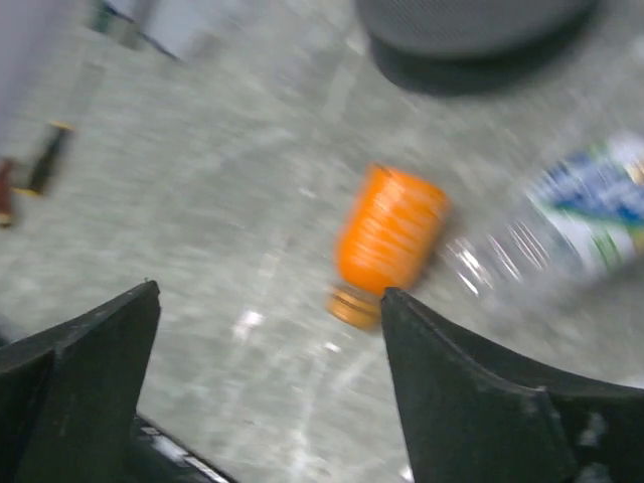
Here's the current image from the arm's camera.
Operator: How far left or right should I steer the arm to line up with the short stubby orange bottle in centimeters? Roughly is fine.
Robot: 8 cm right.
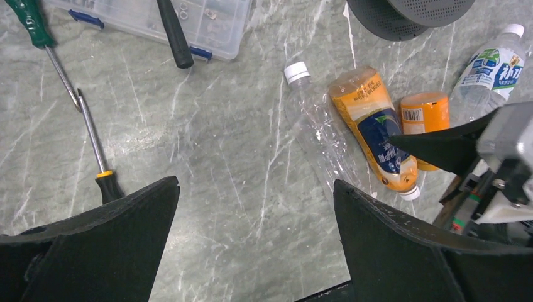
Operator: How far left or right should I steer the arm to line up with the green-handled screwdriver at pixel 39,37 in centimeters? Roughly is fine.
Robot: 23 cm left.
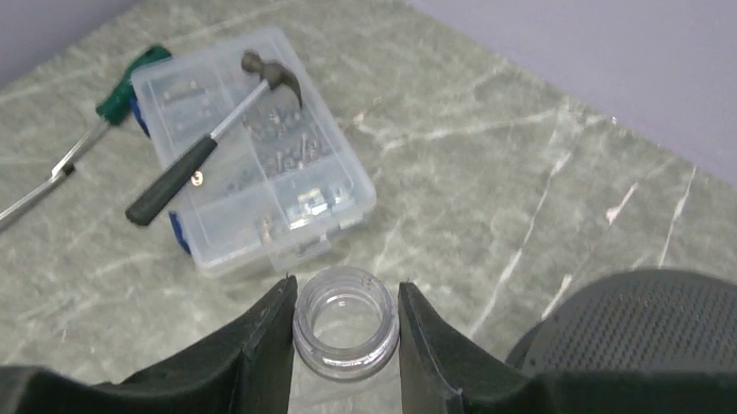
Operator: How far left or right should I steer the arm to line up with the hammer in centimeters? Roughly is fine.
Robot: 14 cm left.
